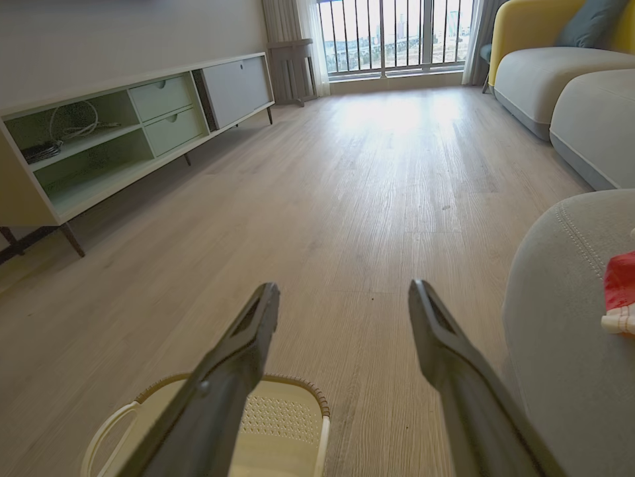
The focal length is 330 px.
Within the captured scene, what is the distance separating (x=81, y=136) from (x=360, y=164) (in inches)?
46.86

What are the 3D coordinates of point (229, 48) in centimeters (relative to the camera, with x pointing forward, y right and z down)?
(261.6, -70.1, -151.1)

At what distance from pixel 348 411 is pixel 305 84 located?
3266 millimetres

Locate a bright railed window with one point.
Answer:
(395, 32)

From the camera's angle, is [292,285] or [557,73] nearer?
[292,285]

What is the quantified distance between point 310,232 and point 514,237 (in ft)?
2.101

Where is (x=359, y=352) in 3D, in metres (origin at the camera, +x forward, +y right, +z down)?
(0.679, 0.089, 0.240)

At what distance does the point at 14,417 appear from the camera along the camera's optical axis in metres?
0.687

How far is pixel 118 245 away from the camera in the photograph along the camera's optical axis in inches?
50.02

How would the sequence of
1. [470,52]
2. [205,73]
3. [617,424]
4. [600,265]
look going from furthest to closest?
[470,52] > [205,73] > [600,265] > [617,424]

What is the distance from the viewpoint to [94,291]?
3.386 feet

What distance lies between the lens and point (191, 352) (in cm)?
76.2

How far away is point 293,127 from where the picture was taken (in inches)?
97.51

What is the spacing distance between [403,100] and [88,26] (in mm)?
2240

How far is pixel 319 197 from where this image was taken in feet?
4.483

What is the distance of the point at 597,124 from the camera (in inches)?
37.95

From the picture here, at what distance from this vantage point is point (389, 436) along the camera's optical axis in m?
0.528

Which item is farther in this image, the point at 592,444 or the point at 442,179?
the point at 442,179
